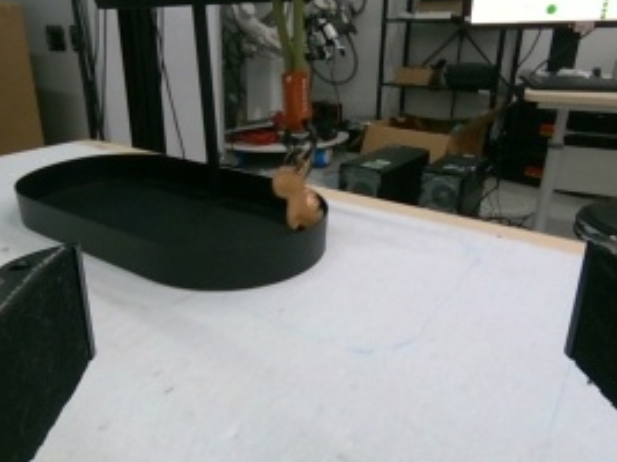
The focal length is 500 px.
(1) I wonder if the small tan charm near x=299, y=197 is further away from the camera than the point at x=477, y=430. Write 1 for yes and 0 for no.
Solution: 1
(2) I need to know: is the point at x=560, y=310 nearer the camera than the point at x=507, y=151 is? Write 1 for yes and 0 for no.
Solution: 1
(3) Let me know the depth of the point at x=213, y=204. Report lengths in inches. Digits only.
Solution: 18.0
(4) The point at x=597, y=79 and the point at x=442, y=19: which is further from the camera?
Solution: point at x=442, y=19
